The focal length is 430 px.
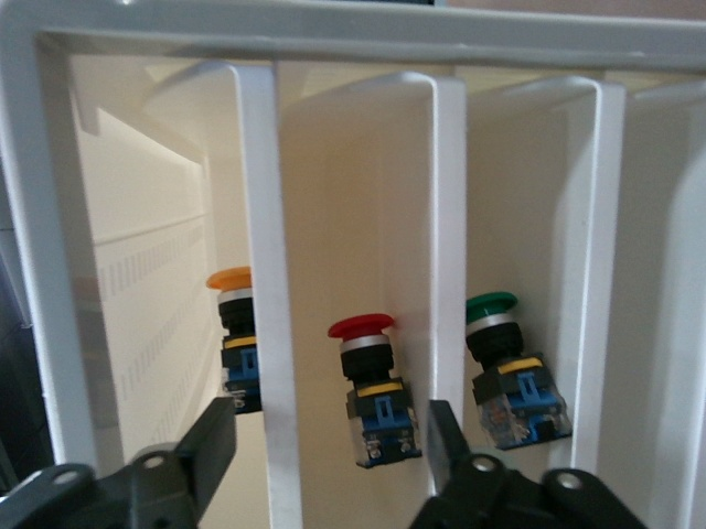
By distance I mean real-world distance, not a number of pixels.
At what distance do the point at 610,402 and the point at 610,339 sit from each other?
0.128 feet

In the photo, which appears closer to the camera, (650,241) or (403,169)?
(403,169)

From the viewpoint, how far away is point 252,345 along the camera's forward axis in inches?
8.65

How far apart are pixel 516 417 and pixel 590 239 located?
0.088 meters

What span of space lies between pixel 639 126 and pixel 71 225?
0.831 feet

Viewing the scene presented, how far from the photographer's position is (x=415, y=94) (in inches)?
6.29

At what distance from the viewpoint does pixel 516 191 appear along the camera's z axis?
0.228 m

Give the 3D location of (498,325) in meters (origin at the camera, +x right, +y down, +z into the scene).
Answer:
(0.074, 0.030, 0.224)

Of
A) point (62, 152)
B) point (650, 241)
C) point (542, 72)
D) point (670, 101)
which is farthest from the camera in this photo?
point (650, 241)

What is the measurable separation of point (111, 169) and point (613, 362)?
279mm

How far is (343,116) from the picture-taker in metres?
0.212

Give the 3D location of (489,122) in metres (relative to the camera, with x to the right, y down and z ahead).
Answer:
(0.072, -0.079, 0.230)

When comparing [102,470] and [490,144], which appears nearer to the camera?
[102,470]

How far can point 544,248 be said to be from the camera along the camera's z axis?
0.211 metres

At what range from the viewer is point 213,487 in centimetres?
13.3

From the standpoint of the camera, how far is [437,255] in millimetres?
159

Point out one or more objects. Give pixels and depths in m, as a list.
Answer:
- button [235,343]: 0.218 m

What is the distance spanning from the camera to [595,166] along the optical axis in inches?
6.67
